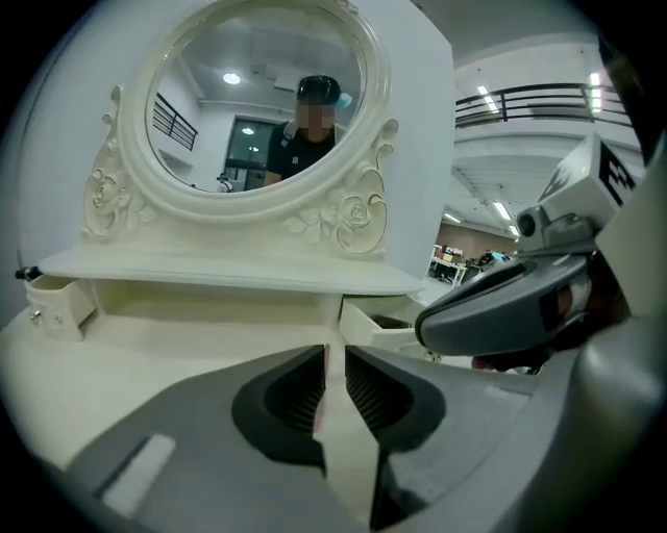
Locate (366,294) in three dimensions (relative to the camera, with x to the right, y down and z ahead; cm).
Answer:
(4.2, 3.6, 20.9)

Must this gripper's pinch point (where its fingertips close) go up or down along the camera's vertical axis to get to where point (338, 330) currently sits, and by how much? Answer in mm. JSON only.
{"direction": "down", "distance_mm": 47}

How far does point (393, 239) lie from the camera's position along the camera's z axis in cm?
43.6

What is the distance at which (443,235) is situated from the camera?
452.1cm

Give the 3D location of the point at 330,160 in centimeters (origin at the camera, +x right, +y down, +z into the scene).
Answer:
(-0.8, -18.5, 24.0)

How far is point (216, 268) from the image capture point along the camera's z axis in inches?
6.57

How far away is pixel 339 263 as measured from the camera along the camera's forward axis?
0.295 meters

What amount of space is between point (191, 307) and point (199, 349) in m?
0.098

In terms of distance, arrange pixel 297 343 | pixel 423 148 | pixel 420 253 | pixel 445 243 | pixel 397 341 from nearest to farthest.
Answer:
pixel 397 341
pixel 297 343
pixel 423 148
pixel 420 253
pixel 445 243

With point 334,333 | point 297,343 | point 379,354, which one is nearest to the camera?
point 379,354

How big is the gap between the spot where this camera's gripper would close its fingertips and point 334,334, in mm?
133

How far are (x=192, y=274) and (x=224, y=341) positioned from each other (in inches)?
3.72

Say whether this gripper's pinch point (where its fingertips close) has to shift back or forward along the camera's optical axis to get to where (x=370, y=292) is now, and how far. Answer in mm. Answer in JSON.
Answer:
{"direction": "forward", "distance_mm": 100}

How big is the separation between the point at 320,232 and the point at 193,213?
220 mm

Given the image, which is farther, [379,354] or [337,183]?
[337,183]

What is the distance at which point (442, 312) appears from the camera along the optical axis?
0.078 m

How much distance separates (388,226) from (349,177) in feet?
0.624

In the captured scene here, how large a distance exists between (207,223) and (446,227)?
585.5cm

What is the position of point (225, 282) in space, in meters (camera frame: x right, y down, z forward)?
(-0.122, 0.016, 0.155)

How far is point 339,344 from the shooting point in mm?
216

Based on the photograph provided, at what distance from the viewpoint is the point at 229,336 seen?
17.9 centimetres

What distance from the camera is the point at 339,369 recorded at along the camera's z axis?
17.1cm

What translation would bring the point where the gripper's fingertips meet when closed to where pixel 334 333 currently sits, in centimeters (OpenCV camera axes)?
(-1.0, 5.0, 12.5)

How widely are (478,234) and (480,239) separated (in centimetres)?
16.9

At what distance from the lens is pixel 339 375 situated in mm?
163

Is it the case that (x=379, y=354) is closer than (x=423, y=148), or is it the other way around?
(x=379, y=354)

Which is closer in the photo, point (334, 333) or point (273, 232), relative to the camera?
point (334, 333)
